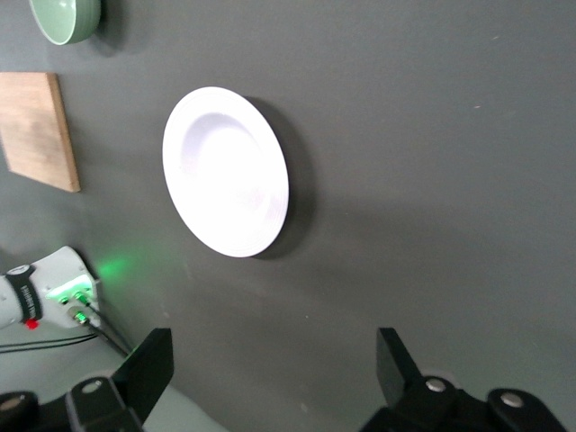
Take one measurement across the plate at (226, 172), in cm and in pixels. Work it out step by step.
True span ≈ 21.6 cm
Edge pixels: (198, 89), (253, 255)
Span in pixels = √((253 − 198)² + (255 − 89)²) = 175 px
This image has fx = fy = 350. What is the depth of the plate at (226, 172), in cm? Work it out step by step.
Depth = focal length × true span ÷ span in pixels = 350 × 21.6 ÷ 175 = 43.2 cm
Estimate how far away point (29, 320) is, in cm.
77.0
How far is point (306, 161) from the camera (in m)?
0.405
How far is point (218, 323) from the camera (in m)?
0.600
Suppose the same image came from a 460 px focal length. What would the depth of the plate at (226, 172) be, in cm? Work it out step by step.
Depth = focal length × true span ÷ span in pixels = 460 × 21.6 ÷ 175 = 56.8 cm
